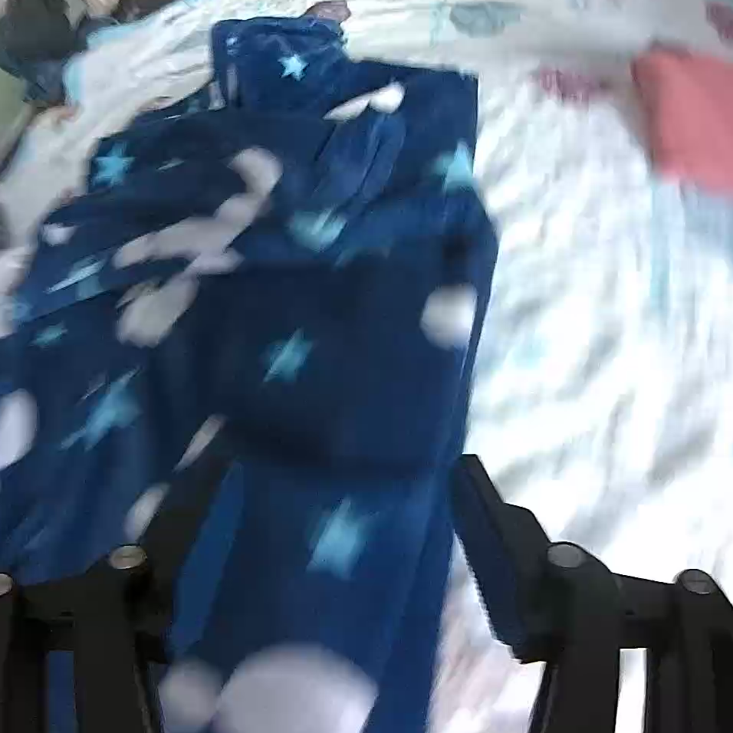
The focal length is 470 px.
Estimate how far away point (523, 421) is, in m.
0.223
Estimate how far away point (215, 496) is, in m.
0.094
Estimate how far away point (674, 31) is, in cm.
49.9
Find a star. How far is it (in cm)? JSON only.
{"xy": [286, 356], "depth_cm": 25.7}
